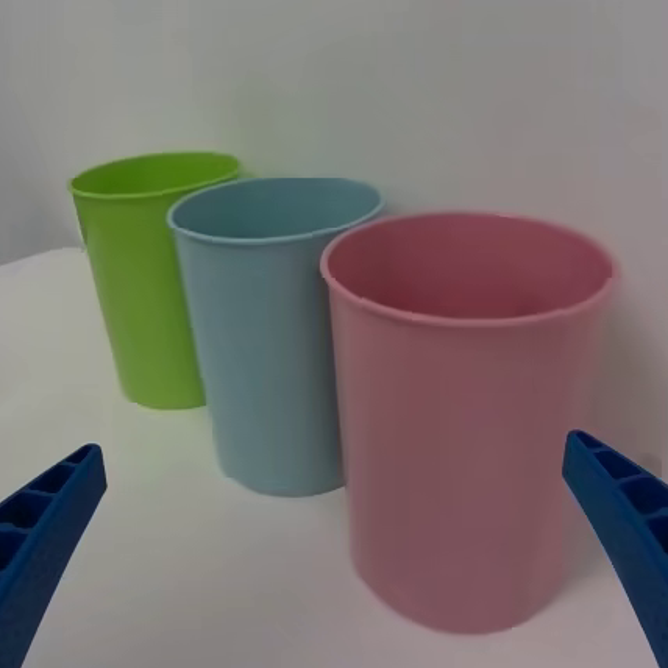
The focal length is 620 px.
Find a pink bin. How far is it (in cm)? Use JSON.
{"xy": [469, 411], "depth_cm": 30.6}
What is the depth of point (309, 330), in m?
0.42
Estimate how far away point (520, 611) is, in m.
0.38
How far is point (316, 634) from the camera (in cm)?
38.1
